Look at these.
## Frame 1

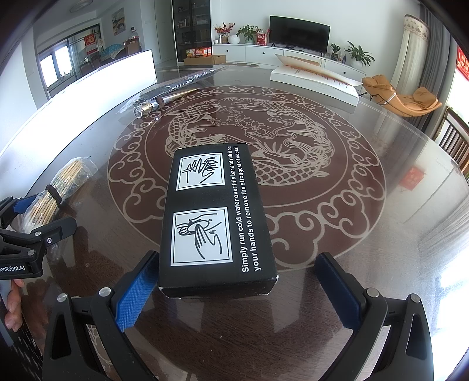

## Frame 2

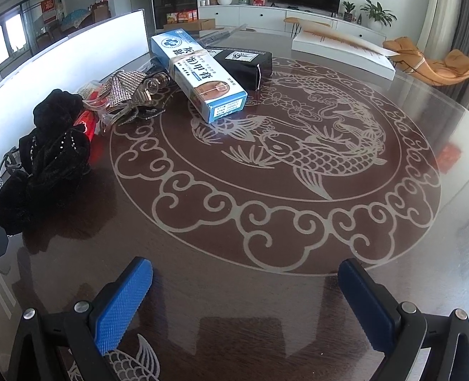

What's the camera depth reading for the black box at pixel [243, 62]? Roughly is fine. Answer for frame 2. Approximately 211 mm
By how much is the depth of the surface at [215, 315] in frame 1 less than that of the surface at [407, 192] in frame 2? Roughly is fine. 49 mm
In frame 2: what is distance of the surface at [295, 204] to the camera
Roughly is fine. Approximately 138 mm
